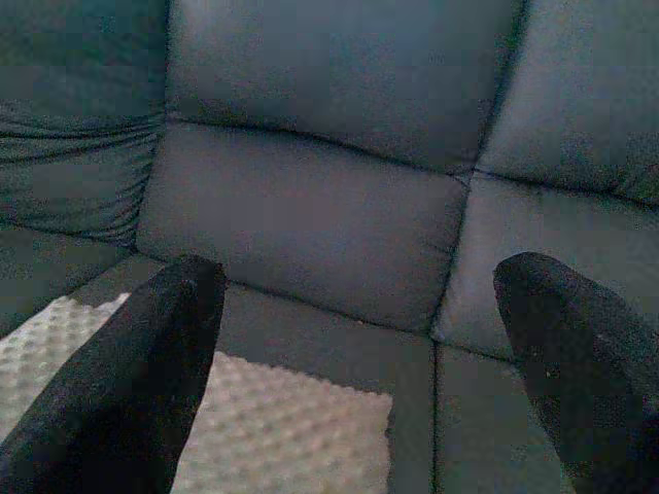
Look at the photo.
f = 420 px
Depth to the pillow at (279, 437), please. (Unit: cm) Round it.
40

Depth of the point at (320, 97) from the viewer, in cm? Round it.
61

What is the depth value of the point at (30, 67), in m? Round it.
0.62

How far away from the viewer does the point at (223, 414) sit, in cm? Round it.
41

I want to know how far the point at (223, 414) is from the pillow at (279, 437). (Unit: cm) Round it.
6

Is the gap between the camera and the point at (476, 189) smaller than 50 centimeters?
no

